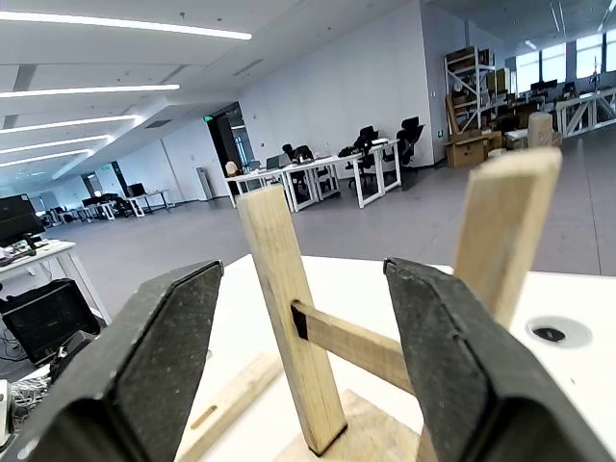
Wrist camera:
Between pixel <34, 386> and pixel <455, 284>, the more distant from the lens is pixel <34, 386>.
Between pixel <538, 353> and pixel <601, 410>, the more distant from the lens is pixel <538, 353>.
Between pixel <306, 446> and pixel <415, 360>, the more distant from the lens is pixel <306, 446>.
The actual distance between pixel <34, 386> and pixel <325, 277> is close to seventeen inches.
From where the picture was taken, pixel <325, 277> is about twenty-three inches away.
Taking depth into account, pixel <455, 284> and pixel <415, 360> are one inch apart.
